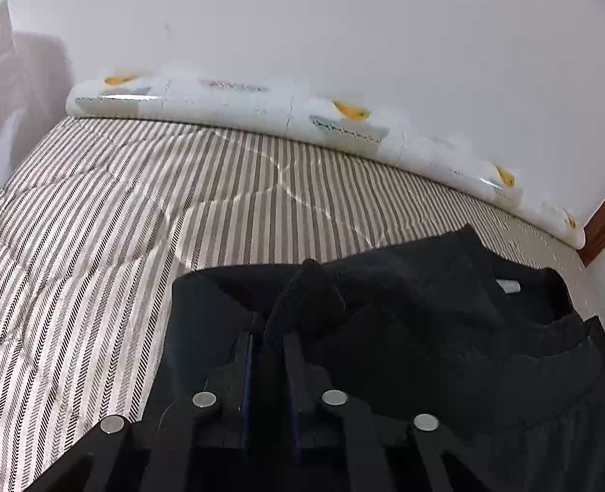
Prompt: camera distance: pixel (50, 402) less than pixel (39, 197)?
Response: Yes

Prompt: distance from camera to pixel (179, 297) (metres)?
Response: 0.127

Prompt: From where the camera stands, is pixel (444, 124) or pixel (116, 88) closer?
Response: pixel (116, 88)

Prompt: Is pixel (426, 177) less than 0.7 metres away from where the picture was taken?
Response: Yes

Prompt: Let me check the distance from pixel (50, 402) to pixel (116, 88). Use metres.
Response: 0.281

